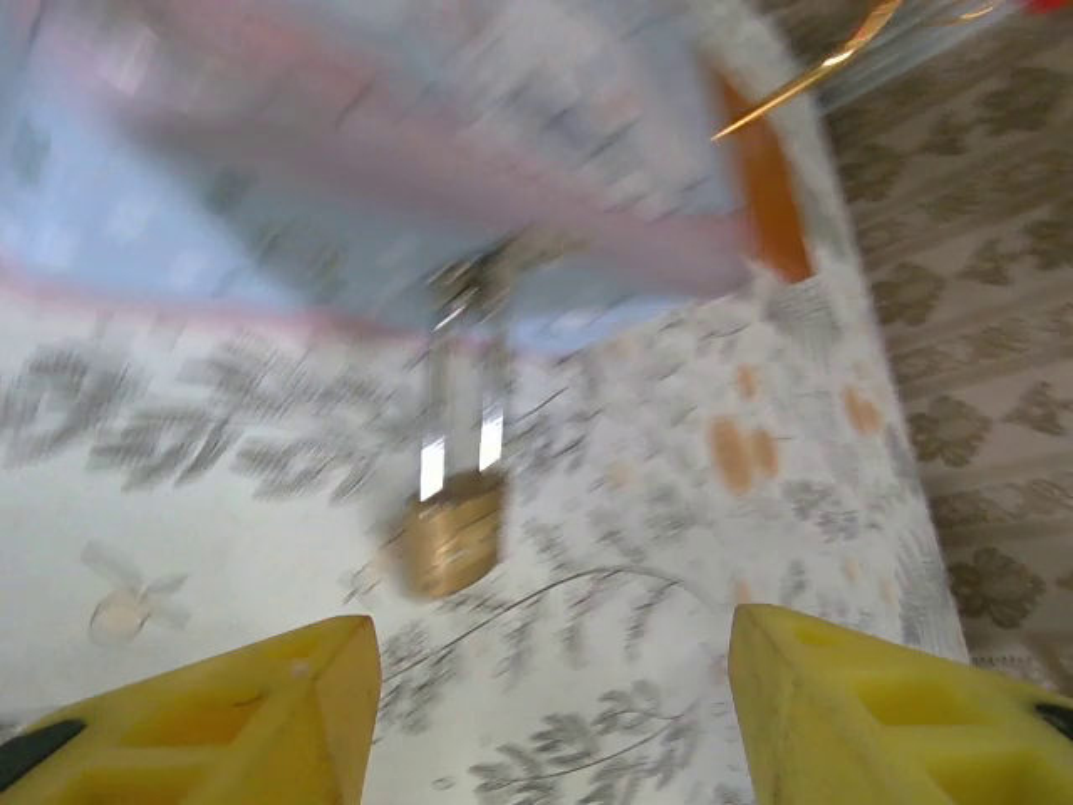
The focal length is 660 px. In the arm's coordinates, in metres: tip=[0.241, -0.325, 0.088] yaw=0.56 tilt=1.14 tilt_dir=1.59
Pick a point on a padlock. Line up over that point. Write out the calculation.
Padlock: at (453, 529)
Spot straight below the gripper: (296, 668)
Gap right in the picture ~ 0.024 m
Gap up in the picture ~ 0.031 m
Picture right, in the arm's axes = (cos(yaw), sin(yaw)) = (cos(0.56), sin(0.56)) = (0.847, 0.531)
Picture up, in the arm's axes = (-sin(yaw), cos(yaw)) = (-0.531, 0.847)
Move = gap right * picture right + gap up * picture up = 0.024 * (0.847, 0.531) + 0.031 * (-0.531, 0.847) = (0.004, 0.039) m
Goal = tip + move = (0.241, -0.325) + (0.004, 0.039) = (0.245, -0.286) m
Length of the move = sqrt(0.004**2 + 0.039**2) = 0.039 m
Lined up before moving (within 0.02 m)? 0.039 >= 0.02, so no
